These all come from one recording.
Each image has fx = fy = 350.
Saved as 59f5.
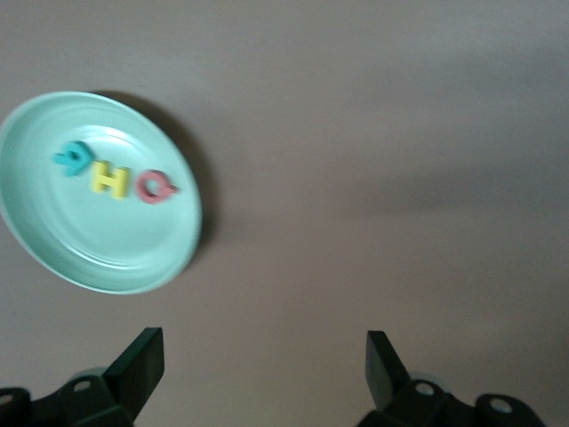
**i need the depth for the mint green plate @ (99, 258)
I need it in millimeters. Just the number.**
366

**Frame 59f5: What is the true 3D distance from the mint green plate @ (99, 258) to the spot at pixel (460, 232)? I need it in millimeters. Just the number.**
372

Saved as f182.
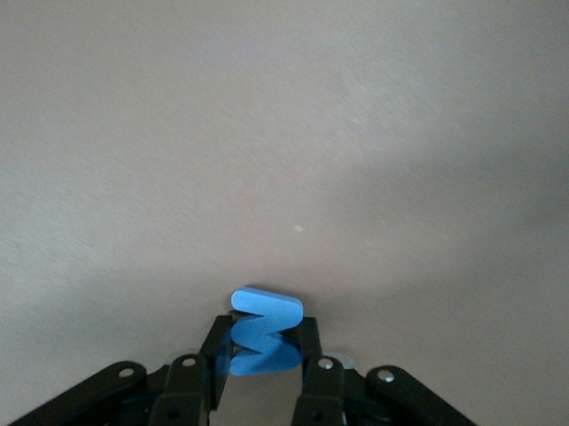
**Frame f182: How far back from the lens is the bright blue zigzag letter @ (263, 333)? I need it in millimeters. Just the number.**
150

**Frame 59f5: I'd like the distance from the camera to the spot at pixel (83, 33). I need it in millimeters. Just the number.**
294

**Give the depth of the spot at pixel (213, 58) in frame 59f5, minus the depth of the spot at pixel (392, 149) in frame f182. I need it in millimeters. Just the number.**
135

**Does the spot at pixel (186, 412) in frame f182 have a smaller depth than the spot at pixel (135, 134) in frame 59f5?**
Yes.

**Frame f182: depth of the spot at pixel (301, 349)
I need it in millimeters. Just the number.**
133

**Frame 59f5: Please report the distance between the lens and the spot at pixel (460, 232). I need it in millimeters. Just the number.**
333

